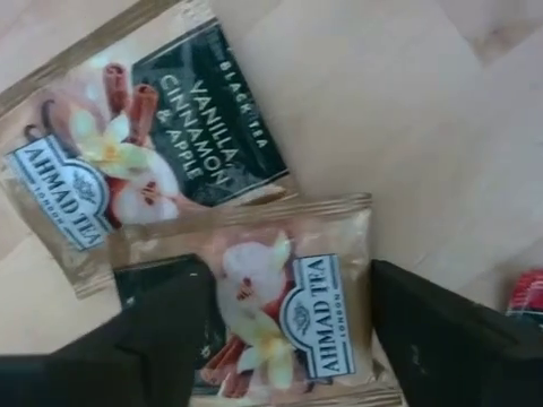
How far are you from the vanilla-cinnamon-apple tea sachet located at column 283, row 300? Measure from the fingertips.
Approximately 2.2 cm.
